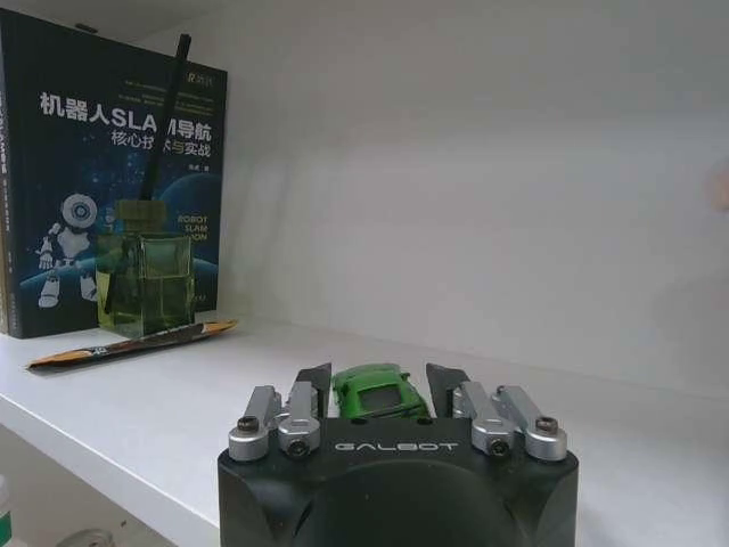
Operator: Range to the surface at [43, 340]? Answer in millimetres. A rough figure will do. Just the number.
Robot: 366
Operator: Depth-wise, the surface at [573, 364] or the surface at [340, 23]: which comes first?
Robot: surface at [573, 364]
Operator: depth of the surface at [29, 26]
Answer in millimetres. A rough figure will do. Just the number.
Robot: 349
